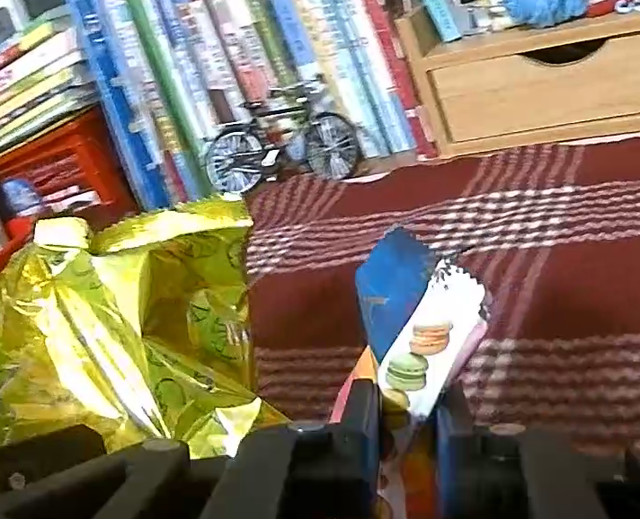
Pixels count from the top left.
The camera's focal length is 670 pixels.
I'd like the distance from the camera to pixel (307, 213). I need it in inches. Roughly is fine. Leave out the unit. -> 21
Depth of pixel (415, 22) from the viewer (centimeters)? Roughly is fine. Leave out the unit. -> 54
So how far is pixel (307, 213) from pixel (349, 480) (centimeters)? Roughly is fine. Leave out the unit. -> 46
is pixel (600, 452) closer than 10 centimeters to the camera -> No.
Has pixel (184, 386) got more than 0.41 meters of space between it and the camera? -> No.
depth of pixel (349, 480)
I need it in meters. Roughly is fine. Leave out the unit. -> 0.09
